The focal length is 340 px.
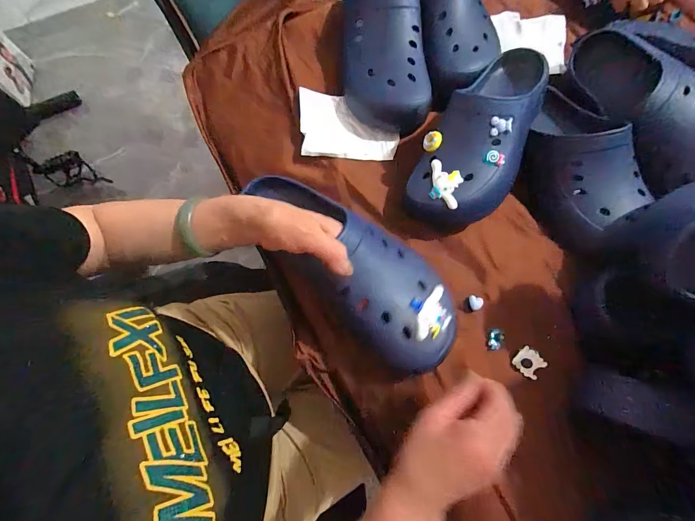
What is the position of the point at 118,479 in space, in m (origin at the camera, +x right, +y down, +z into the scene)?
(-0.144, 0.138, 0.214)

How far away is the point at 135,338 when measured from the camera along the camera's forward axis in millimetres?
266

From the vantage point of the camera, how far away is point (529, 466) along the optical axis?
380mm

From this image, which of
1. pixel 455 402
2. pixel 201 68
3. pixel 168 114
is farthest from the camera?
pixel 168 114

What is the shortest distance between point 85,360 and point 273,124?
0.41m

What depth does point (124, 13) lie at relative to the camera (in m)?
1.39

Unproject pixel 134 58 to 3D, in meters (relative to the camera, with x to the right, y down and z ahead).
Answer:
(-0.844, -0.800, 1.346)

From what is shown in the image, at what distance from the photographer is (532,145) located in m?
0.44

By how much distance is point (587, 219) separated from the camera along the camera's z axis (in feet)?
1.38

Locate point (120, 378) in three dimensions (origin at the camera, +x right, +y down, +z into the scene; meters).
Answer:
(-0.161, 0.083, 0.241)

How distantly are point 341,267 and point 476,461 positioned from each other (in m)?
0.19

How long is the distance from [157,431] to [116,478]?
0.112 ft

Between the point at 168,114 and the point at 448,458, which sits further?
the point at 168,114

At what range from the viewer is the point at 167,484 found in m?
0.23

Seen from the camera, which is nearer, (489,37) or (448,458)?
(448,458)

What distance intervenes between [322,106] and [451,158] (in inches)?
8.40

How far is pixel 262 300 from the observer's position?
55.3 cm

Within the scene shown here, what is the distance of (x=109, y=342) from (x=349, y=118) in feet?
1.36

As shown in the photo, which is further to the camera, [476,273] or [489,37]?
[489,37]

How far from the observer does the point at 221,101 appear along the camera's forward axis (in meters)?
0.54

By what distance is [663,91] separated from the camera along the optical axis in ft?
1.35

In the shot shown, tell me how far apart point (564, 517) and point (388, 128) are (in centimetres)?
51.2

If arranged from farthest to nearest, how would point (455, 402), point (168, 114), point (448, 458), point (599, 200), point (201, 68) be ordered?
point (168, 114) → point (201, 68) → point (599, 200) → point (455, 402) → point (448, 458)
